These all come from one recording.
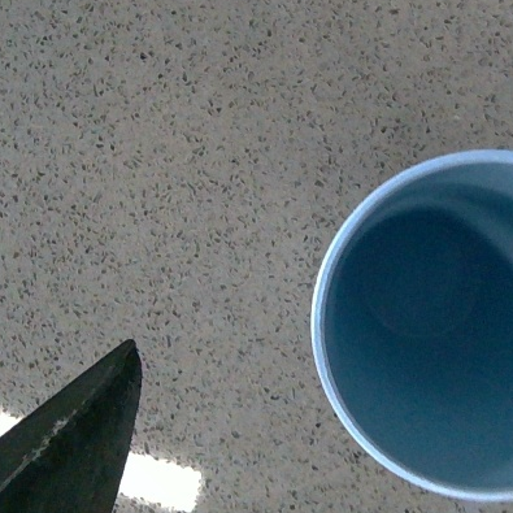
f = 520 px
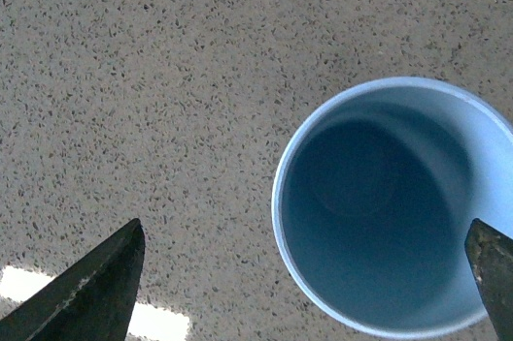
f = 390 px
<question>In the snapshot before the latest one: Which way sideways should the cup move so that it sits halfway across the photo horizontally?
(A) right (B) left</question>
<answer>(B)</answer>
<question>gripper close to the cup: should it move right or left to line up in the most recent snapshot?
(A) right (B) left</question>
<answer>(A)</answer>
